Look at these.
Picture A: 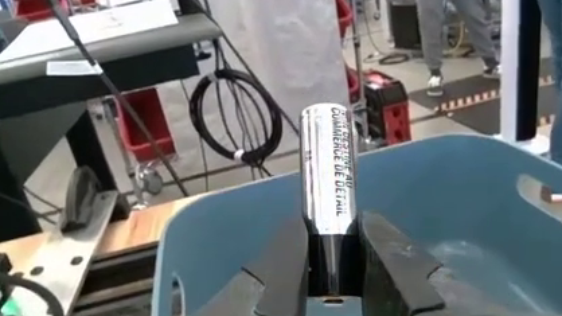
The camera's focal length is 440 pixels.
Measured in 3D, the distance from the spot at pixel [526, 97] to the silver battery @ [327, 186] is 232.4 cm.
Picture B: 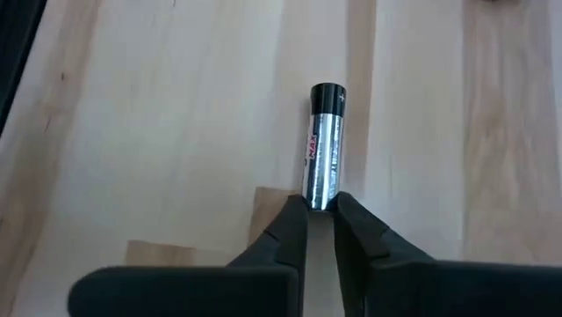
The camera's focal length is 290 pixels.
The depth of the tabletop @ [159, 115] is 10.9 cm.
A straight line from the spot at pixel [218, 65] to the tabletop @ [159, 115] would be 3.1 cm long.
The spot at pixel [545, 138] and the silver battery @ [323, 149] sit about 10.8 cm from each other.
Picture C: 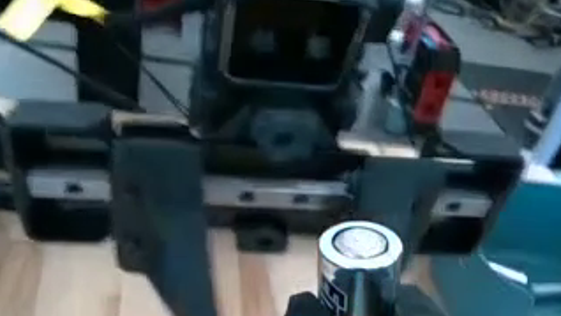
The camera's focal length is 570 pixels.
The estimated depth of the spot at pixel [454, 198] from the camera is 21.1 cm.
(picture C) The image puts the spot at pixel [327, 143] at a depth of 20.4 cm.
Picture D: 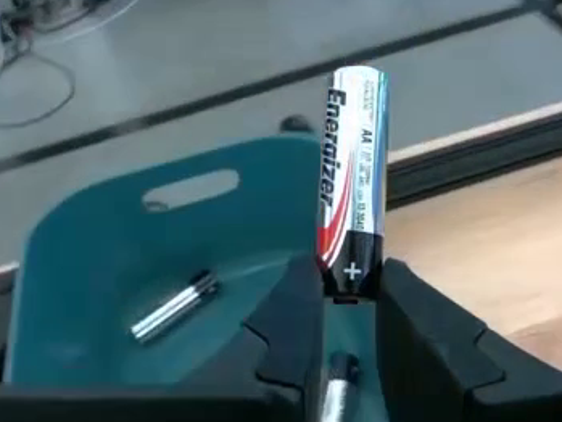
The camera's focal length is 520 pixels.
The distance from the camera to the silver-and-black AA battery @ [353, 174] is 10.9 cm.
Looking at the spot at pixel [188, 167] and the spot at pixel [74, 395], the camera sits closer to the spot at pixel [74, 395].
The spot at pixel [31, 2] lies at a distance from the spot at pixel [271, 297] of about 286.0 cm.
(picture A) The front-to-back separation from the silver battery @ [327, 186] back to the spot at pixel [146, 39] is 51.8 cm.
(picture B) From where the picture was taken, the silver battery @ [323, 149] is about 9.8 cm away.
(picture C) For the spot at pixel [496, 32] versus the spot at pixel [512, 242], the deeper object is the spot at pixel [496, 32].
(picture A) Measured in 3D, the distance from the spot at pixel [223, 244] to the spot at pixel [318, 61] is 175.0 cm.
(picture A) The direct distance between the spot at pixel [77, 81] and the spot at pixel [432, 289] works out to 60.9 cm.
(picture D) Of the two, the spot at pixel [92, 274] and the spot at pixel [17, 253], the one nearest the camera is the spot at pixel [92, 274].
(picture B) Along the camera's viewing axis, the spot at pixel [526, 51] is 13.4 cm out.
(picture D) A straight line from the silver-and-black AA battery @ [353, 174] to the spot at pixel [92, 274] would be 18.4 cm long.
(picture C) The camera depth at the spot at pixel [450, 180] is 20.8 cm.
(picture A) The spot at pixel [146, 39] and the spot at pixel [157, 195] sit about 179.4 cm from each other.
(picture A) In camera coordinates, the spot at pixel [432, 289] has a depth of 6.7 cm.
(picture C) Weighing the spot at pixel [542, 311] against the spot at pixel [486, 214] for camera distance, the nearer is the spot at pixel [486, 214].
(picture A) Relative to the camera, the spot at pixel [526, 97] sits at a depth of 209.2 cm.
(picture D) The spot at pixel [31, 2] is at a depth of 248.8 cm.
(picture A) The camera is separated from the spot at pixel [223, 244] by 26.8 cm.
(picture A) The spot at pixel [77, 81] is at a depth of 58.3 cm.
